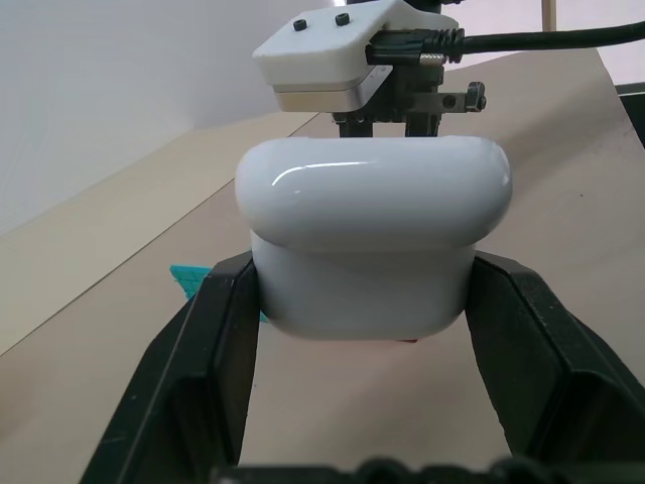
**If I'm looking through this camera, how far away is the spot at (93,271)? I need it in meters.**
0.347 m.

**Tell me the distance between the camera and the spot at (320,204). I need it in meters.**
0.067 m.

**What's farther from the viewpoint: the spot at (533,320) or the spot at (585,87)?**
The spot at (585,87).

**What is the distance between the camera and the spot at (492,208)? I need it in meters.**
0.067 m.

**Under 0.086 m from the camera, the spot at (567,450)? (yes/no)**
Yes.

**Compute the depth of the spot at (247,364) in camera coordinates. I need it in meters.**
0.081 m.

